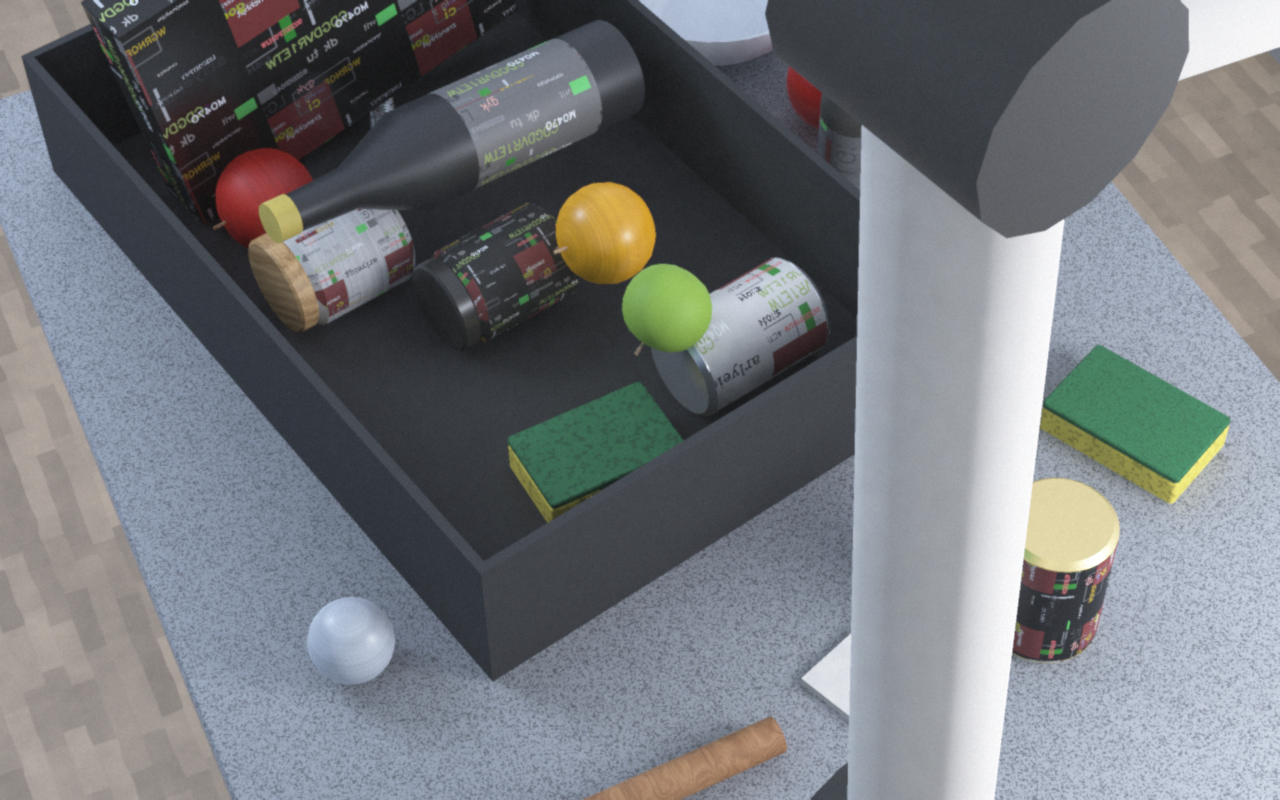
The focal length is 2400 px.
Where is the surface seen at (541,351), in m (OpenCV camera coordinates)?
(-0.072, -0.035, 1.745)

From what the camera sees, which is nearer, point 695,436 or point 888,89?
point 888,89

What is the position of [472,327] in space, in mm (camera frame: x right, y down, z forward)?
(-119, -52, 1703)

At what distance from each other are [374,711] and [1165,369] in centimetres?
62.1

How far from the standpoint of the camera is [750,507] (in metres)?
1.637

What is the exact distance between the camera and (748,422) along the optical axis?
1.563 m

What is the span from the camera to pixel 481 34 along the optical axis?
74.83 inches

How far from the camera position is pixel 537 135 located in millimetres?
1734

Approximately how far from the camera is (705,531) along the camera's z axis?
5.310ft

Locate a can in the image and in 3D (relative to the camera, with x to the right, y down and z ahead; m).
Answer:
(748,337), at (0.075, -0.043, 1.664)

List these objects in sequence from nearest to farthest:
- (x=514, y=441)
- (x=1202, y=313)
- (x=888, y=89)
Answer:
(x=888, y=89)
(x=514, y=441)
(x=1202, y=313)

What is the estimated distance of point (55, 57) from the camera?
1.796m

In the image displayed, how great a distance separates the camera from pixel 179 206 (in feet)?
6.053

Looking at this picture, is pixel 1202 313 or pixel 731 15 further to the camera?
pixel 731 15

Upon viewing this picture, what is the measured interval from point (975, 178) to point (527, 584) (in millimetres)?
769

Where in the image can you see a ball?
(351, 640)

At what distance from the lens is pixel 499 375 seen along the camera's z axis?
68.15 inches

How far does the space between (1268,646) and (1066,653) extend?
137mm

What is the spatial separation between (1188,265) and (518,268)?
1.595 meters
